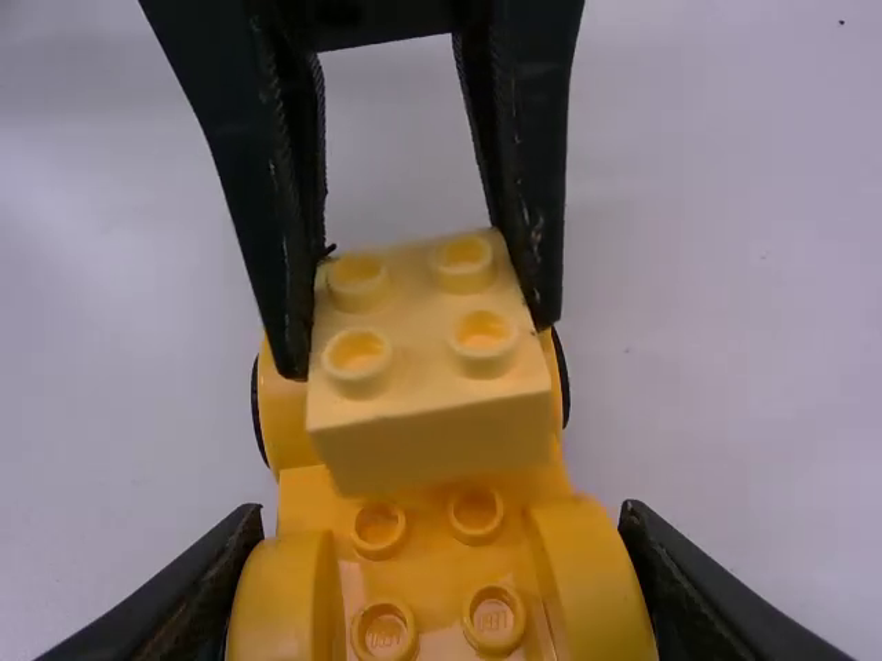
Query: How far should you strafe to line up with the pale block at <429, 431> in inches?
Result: left by 0.1 inches
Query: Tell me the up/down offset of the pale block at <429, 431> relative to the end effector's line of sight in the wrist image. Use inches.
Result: up by 1.1 inches
